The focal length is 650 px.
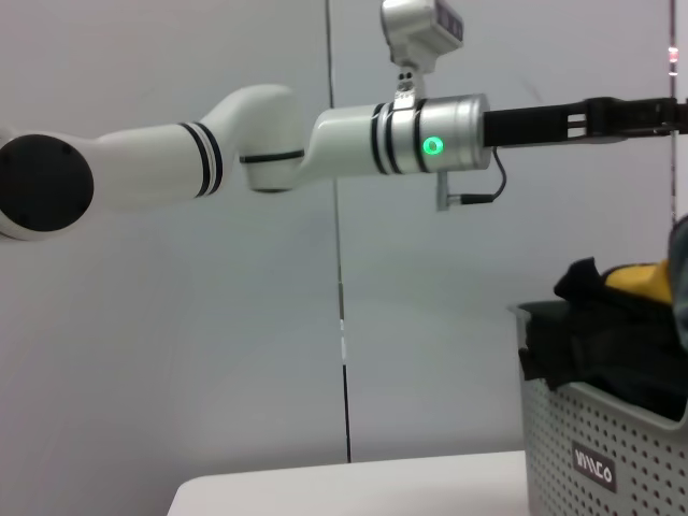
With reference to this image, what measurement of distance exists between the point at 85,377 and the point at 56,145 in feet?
1.449

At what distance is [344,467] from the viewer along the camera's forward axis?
2.426 feet

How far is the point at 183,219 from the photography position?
0.746m

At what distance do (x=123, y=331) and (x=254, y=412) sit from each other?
177mm

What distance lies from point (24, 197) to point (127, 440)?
464 millimetres

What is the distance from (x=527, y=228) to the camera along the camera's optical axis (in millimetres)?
774

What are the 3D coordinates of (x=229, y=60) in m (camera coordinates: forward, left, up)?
(0.729, 0.135, 0.222)

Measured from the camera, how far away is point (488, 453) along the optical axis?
76.6cm

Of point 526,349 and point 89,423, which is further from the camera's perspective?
point 89,423

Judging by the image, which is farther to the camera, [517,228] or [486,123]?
[517,228]

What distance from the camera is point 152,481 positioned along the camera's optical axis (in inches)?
29.83

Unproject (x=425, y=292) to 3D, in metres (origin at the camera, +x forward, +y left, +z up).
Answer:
(0.773, -0.088, -0.039)

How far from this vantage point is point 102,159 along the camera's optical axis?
1.321ft

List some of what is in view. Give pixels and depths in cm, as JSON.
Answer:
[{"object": "box", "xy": [614, 450], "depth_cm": 41.5}, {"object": "dark towel", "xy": [603, 345], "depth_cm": 45.2}]

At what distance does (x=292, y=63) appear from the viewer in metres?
0.735

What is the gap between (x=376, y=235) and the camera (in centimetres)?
76.4

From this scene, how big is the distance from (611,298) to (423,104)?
8.11 inches

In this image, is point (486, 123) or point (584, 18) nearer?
point (486, 123)
